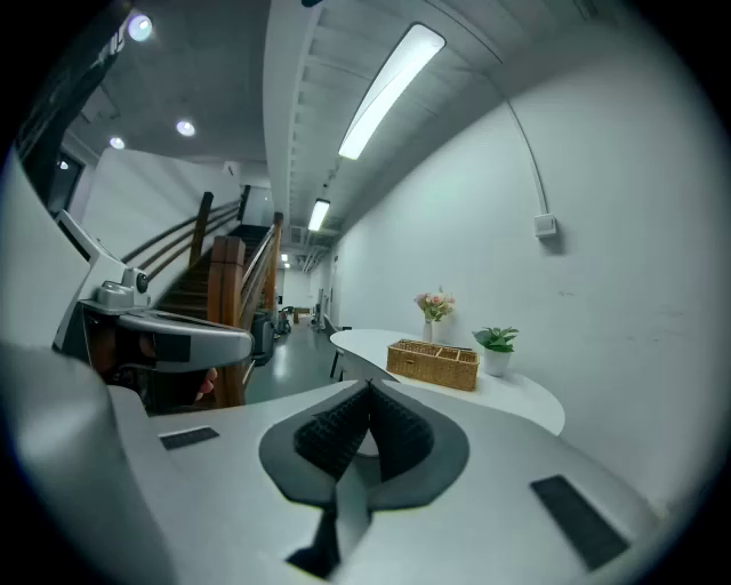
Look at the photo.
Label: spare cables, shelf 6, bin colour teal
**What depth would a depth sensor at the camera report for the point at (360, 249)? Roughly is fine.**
I'd say 8 ft.

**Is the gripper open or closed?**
The gripper looks closed, with its finger tips together.

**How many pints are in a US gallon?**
There are 8 pints in a US gallon.

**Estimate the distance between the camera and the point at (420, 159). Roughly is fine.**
It's 4 ft away.

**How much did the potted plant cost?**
I can't tell its price from the photo.

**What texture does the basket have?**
A woven wicker texture

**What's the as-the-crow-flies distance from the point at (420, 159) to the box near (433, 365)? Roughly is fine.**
That's roughly 6 ft.

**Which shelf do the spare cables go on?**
Shelf 6

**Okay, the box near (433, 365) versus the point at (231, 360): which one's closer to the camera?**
The point at (231, 360) is in front.

